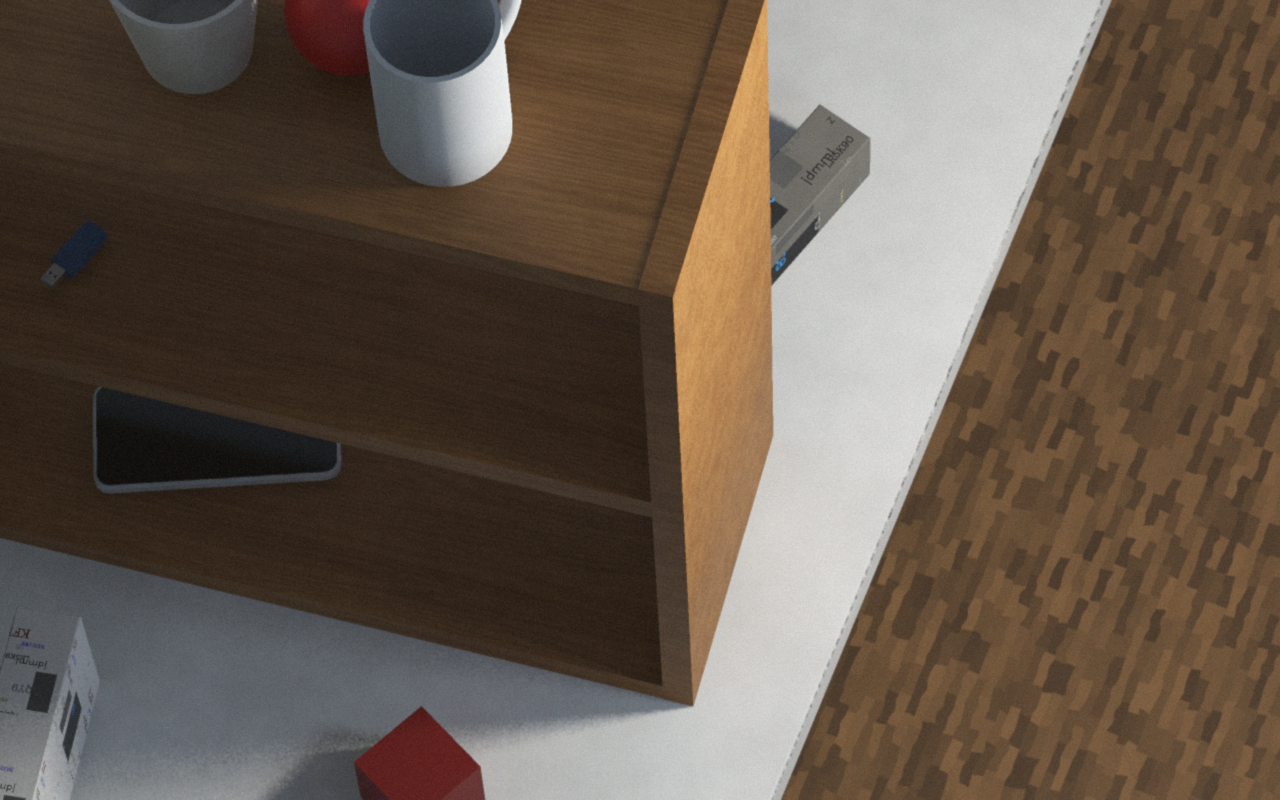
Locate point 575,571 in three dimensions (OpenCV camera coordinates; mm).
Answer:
(-37, 98, 3022)

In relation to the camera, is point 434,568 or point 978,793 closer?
point 434,568

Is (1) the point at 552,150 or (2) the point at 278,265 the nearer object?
(1) the point at 552,150

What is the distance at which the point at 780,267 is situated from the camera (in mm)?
3114

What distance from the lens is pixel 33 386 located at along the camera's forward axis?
10.125 ft

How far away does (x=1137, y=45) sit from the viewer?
4.118 metres

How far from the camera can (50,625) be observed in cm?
293.7

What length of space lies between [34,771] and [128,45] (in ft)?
1.539

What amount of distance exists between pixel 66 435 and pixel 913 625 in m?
0.997

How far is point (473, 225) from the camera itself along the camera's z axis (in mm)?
2581

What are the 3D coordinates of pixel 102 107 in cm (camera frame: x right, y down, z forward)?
(-26.6, -14.5, 261.7)

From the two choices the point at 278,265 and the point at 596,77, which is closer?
the point at 596,77

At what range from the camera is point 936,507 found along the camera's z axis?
155.24 inches

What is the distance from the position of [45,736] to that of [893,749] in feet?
3.545

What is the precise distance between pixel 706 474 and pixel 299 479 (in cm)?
32.0

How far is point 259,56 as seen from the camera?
2628 mm

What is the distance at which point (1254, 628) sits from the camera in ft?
12.766

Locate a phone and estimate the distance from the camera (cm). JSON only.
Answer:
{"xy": [196, 448], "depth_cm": 305.5}
